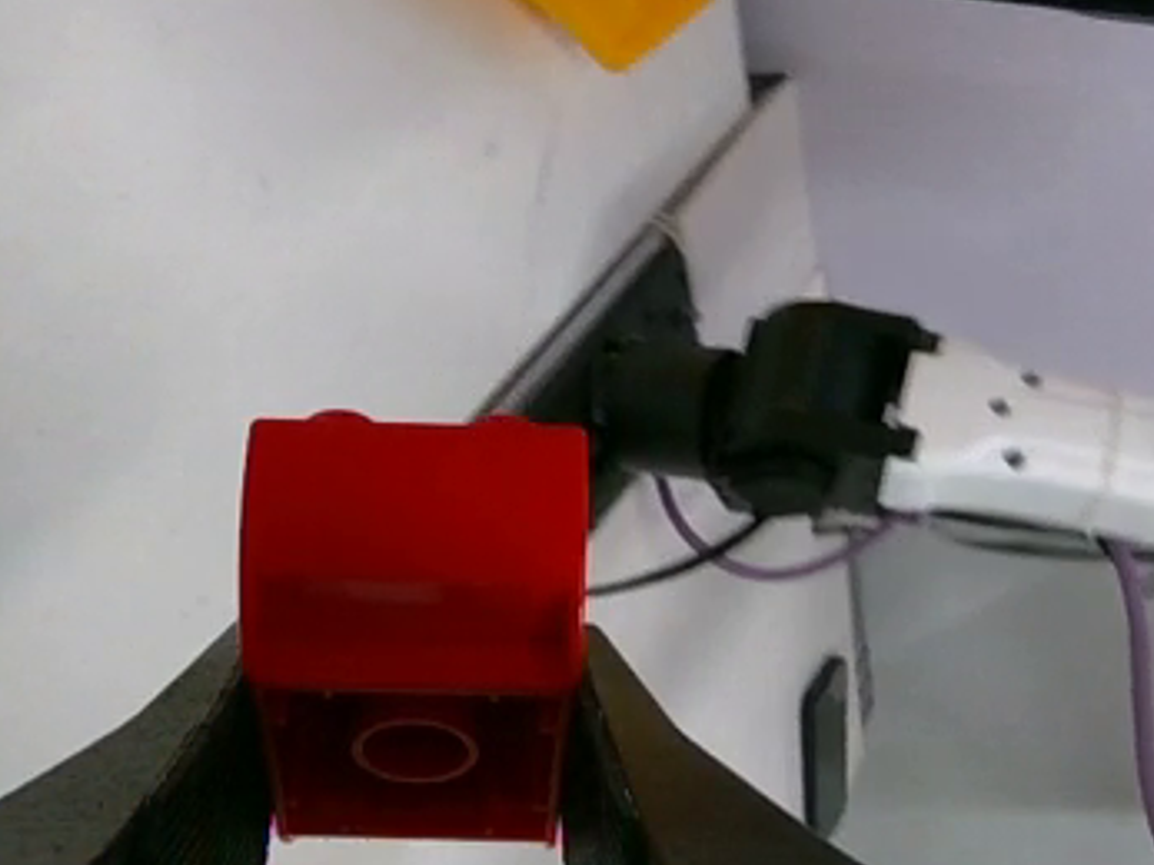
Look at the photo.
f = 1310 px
Q1. In this image, is the red lego at pixel (414, 557) narrower than 7.5 centimetres? (Y/N)
A1. Y

Q2. For this image, determine the depth of the red lego at pixel (414, 557). Report lengths in cm. No need to be exact. Spell it out.
A2. eleven centimetres

